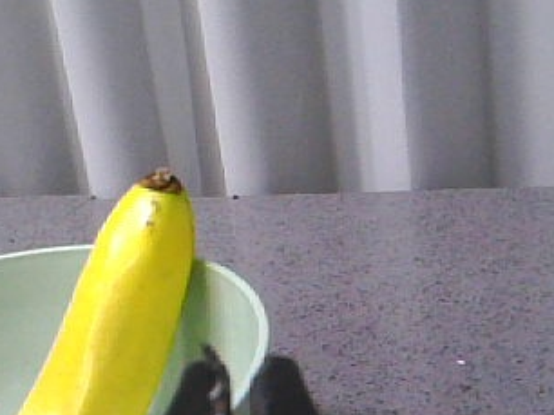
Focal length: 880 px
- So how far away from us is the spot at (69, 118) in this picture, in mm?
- 770 mm
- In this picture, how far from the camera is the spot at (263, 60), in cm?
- 69.3 cm
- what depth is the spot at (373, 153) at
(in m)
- 0.704 m
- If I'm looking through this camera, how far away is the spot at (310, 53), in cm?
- 69.0 cm
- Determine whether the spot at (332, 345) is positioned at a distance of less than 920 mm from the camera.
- Yes
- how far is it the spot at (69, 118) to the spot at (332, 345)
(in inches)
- 15.5 in
